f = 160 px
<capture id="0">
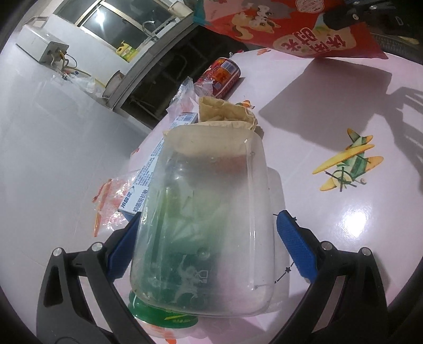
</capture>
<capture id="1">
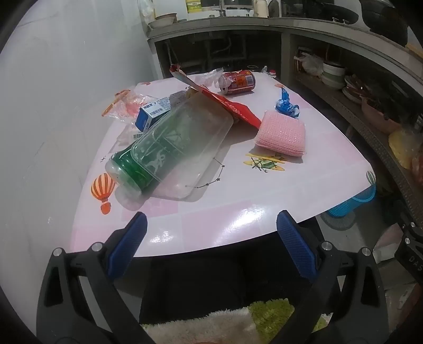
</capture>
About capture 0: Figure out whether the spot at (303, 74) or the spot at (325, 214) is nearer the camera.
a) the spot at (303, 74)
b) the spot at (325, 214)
b

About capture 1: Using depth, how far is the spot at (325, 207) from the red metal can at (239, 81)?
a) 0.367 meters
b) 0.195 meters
a

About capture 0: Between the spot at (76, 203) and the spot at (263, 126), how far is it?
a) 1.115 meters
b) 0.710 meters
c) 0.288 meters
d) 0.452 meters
d

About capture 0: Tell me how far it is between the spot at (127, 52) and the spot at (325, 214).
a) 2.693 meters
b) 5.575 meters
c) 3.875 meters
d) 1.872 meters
d

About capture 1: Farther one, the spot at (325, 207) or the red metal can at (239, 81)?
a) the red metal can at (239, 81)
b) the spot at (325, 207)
a

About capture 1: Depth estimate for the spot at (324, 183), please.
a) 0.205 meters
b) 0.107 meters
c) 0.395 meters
a

